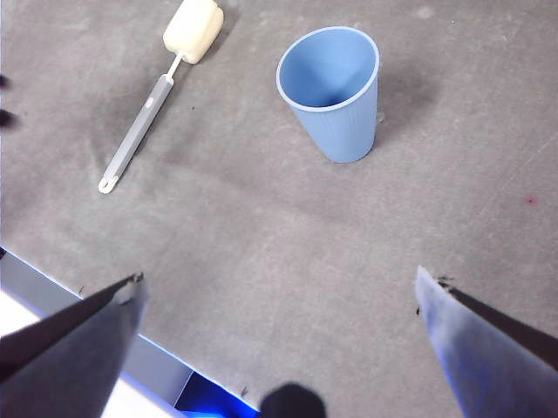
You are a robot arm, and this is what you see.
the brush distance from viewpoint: 49.7 cm
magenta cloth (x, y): not in this picture
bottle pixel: not in the image
